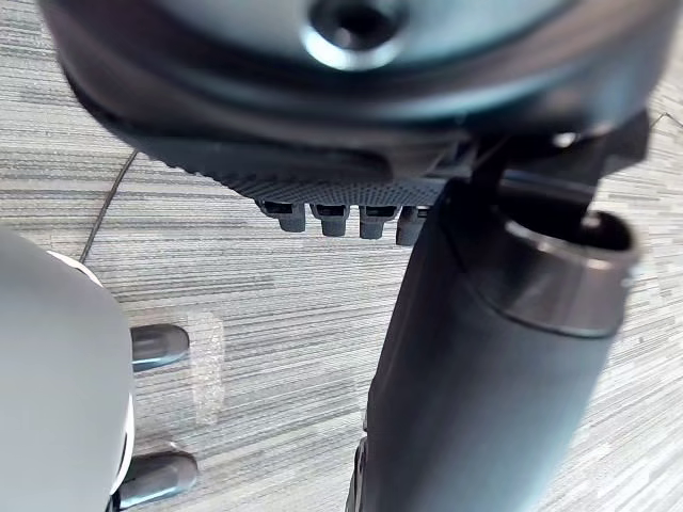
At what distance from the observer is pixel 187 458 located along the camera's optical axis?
49.7 centimetres

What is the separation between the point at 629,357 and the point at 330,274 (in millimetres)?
1178

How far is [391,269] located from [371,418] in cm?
63.8

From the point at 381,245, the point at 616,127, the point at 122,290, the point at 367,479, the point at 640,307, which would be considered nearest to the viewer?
the point at 616,127

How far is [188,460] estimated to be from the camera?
495 mm

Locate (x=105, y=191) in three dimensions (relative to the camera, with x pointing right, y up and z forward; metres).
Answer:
(-0.382, 0.125, 0.484)

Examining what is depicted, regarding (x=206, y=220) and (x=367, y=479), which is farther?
(x=206, y=220)

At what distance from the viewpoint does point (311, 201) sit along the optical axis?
0.084 m

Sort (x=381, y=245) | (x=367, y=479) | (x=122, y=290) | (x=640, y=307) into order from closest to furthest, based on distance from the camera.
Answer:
(x=367, y=479) → (x=122, y=290) → (x=381, y=245) → (x=640, y=307)

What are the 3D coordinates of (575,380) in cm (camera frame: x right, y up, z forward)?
(2.9, -1.4, 4.2)

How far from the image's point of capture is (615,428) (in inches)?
41.66

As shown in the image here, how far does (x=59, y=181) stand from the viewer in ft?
1.514

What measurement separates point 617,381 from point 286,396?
1.152 m

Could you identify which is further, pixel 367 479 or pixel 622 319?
pixel 367 479

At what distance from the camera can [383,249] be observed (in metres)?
0.697

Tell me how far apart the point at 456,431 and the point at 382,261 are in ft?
2.116

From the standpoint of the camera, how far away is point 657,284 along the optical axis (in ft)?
4.142

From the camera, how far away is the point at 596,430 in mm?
1011

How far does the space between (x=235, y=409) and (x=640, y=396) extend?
54.99 inches

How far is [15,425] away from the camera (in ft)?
0.381

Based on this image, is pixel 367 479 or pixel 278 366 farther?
pixel 278 366

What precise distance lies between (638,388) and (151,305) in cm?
154.0

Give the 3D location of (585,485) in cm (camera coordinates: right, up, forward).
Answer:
(70.2, -64.9, 96.3)
